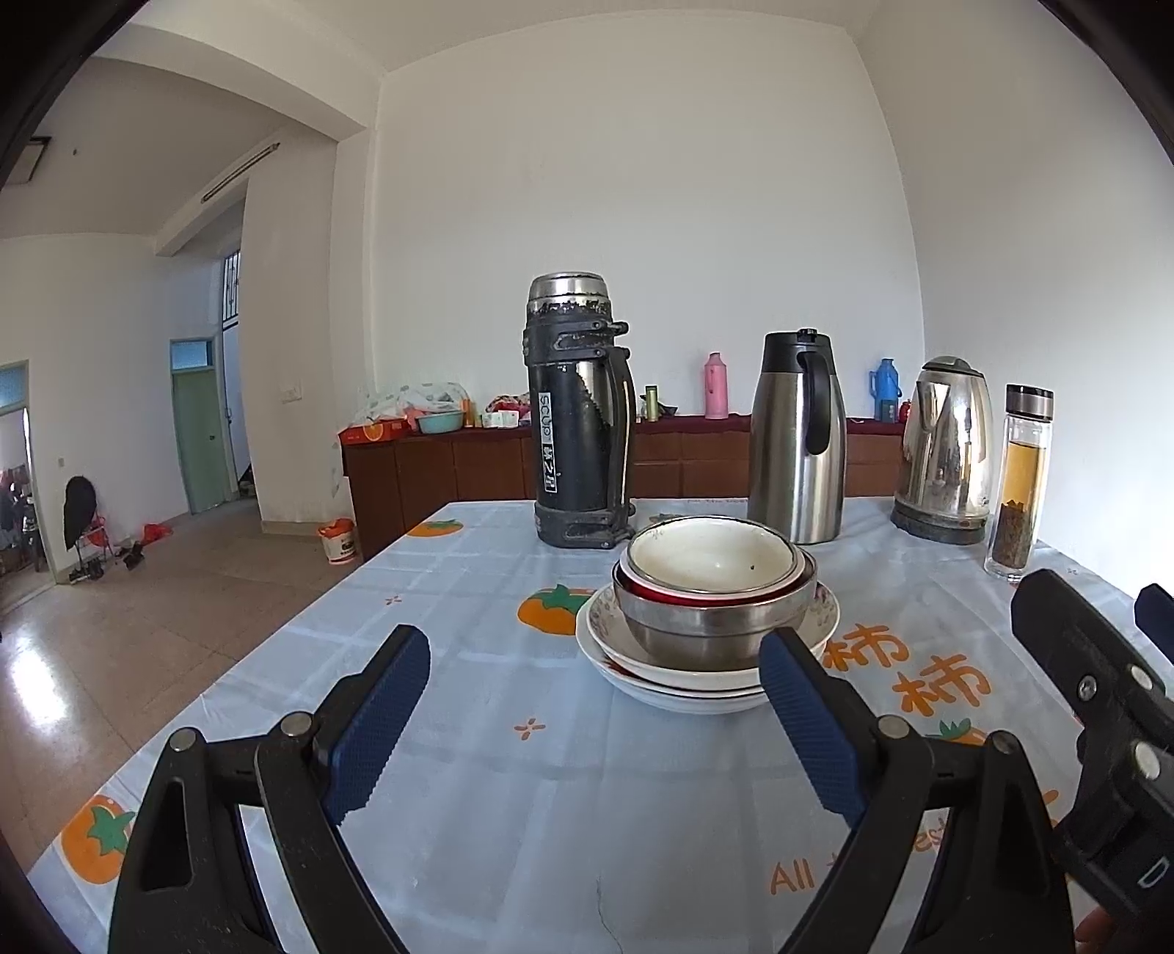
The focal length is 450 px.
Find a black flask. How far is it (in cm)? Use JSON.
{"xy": [580, 412], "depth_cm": 50.9}
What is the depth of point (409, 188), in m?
2.362
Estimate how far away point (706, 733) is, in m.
0.240
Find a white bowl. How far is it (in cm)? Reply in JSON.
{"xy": [710, 555], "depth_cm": 30.9}
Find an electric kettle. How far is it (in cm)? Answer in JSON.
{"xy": [943, 452], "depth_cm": 46.9}
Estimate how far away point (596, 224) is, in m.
2.287
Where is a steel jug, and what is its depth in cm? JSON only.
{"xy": [797, 441], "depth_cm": 49.2}
